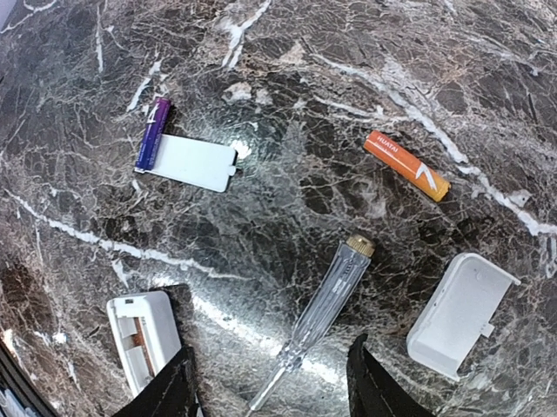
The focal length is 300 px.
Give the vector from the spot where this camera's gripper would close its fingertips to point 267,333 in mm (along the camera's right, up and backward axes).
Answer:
(-2, -11, -49)

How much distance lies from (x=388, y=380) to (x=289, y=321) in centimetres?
7.7

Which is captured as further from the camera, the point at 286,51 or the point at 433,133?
the point at 286,51

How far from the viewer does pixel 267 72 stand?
0.485 feet

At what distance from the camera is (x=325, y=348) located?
0.441 ft

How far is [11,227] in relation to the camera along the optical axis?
217mm

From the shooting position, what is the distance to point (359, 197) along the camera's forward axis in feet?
0.436

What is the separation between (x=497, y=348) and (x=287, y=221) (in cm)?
12.9

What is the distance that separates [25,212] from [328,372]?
0.275 metres

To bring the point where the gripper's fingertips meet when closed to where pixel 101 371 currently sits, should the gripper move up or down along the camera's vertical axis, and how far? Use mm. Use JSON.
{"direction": "down", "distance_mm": 70}

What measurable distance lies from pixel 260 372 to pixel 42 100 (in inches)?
11.36

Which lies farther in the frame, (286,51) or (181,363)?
(286,51)

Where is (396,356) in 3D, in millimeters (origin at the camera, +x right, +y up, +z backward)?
(61, -72, -124)

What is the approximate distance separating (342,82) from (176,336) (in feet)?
0.531

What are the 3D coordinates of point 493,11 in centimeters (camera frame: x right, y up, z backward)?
(12.9, 11.4, -11.1)

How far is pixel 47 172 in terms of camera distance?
0.199 meters

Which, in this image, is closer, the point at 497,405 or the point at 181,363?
the point at 181,363

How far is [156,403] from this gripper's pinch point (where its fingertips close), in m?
0.045

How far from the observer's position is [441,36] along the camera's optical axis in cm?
12.2

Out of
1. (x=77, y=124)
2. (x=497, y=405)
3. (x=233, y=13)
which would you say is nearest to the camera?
(x=497, y=405)

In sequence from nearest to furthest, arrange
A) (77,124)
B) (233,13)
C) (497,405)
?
(497,405) → (233,13) → (77,124)

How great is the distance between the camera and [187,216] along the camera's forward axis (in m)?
0.157

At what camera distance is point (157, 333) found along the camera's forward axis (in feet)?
0.455

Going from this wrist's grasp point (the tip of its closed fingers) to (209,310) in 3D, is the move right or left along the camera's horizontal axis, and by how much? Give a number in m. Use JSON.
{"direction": "left", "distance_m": 0.033}

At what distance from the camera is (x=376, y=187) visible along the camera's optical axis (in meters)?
0.131

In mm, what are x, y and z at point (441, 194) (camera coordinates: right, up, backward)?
(73, 6, -113)

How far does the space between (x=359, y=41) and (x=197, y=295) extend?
161 millimetres
